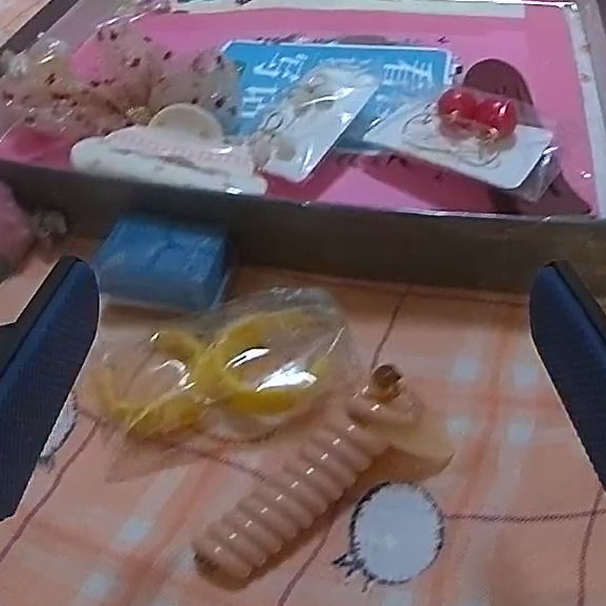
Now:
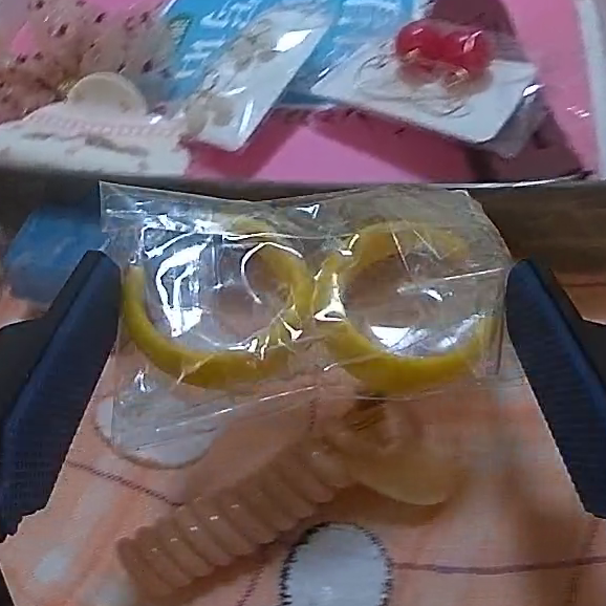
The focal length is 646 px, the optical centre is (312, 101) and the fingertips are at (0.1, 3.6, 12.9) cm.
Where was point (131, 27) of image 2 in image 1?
[200, 68]
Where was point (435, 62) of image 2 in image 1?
[471, 122]
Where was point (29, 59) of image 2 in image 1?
[101, 83]
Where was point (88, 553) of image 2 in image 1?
[172, 515]
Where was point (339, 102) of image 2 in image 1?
[387, 149]
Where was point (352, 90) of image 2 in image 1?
[400, 140]
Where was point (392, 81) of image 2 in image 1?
[434, 135]
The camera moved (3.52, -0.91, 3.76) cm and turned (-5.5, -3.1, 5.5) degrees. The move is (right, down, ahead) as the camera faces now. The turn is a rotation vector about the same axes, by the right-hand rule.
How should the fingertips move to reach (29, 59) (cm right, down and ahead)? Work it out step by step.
In image 1: (101, 83)
Lens distortion: too large to triangulate
Estimated depth ≈ 24.9 cm
Right of the camera ≈ -11.7 cm
Down from the camera ≈ -1.7 cm
From the fingertips = (right, down, depth) − fingertips = (-11.7, -1.7, 24.9) − (0.1, 3.6, 12.9) = (-11.8, -5.3, 12.0) cm
Is that point where the fingertips would close? no
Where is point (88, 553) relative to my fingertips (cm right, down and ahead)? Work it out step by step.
In image 1: (172, 515)
Lens distortion: too large to triangulate
Estimated depth ≈ 12.4 cm
Right of the camera ≈ -5.6 cm
Down from the camera ≈ 11.2 cm
From the fingertips = (right, down, depth) − fingertips = (-5.6, 11.2, 12.4) − (0.1, 3.6, 12.9) = (-5.7, 7.6, -0.5) cm
Is that point where the fingertips would close? no
